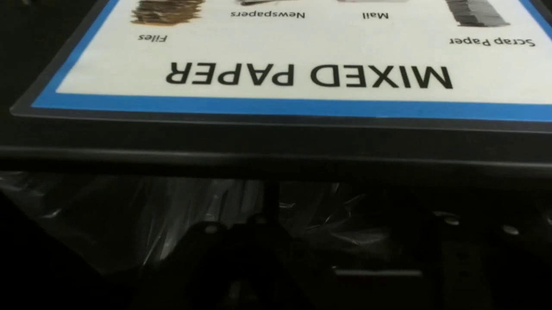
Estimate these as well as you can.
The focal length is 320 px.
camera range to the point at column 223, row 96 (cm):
15.7
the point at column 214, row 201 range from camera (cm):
51.0
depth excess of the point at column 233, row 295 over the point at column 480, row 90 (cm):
30.8
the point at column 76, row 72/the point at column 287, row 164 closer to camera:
point at column 287, row 164
